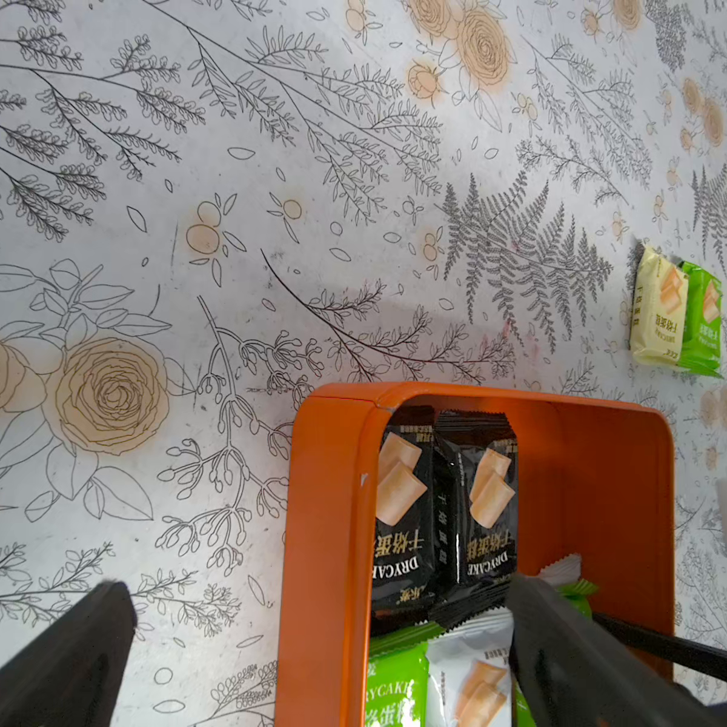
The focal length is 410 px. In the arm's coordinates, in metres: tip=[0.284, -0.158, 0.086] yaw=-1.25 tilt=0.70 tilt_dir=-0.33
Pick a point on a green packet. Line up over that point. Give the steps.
Green packet: pixel (699, 359)
Spot straight below the gripper: (223, 511)
Error right in the image ≈ 0.362 m
Error up in the image ≈ 0.068 m
Image right, in the arm's axes = (cos(yaw), sin(yaw)) = (cos(-1.25), sin(-1.25)) = (0.315, -0.949)
Image up, in the arm's axes = (-sin(yaw), cos(yaw)) = (0.949, 0.315)
Move = error right * image right + error up * image up = 0.362 * (0.315, -0.949) + 0.068 * (0.949, 0.315) = (0.179, -0.322) m
Target = tip + move = (0.284, -0.158) + (0.179, -0.322) = (0.463, -0.480) m
Length of the move = sqrt(0.179^2 + (-0.322)^2) = 0.368 m
Lined up before the move (within 0.02 m)? 0.368 >= 0.02, so no
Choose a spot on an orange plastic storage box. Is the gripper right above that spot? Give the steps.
Orange plastic storage box: pixel (594, 448)
Spot straight below the gripper: (223, 511)
Error right in the image ≈ 0.209 m
Error up in the image ≈ 0.015 m
Image right, in the arm's axes = (cos(yaw), sin(yaw)) = (cos(-1.25), sin(-1.25)) = (0.315, -0.949)
Image up, in the arm's axes = (-sin(yaw), cos(yaw)) = (0.949, 0.315)
Move = error right * image right + error up * image up = 0.209 * (0.315, -0.949) + 0.015 * (0.949, 0.315) = (0.080, -0.194) m
Target = tip + move = (0.284, -0.158) + (0.080, -0.194) = (0.364, -0.352) m
Length of the move = sqrt(0.080^2 + (-0.194)^2) = 0.210 m
Lined up (within 0.02 m)? 0.210 >= 0.02, so no
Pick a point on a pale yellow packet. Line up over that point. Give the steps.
Pale yellow packet: pixel (663, 283)
Spot straight below the gripper: (223, 511)
Error right in the image ≈ 0.311 m
Error up in the image ≈ 0.118 m
Image right, in the arm's axes = (cos(yaw), sin(yaw)) = (cos(-1.25), sin(-1.25)) = (0.315, -0.949)
Image up, in the arm's axes = (-sin(yaw), cos(yaw)) = (0.949, 0.315)
Move = error right * image right + error up * image up = 0.311 * (0.315, -0.949) + 0.118 * (0.949, 0.315) = (0.210, -0.258) m
Target = tip + move = (0.284, -0.158) + (0.210, -0.258) = (0.494, -0.416) m
Length of the move = sqrt(0.210^2 + (-0.258)^2) = 0.333 m
Lined up before the move (within 0.02 m)? 0.333 >= 0.02, so no
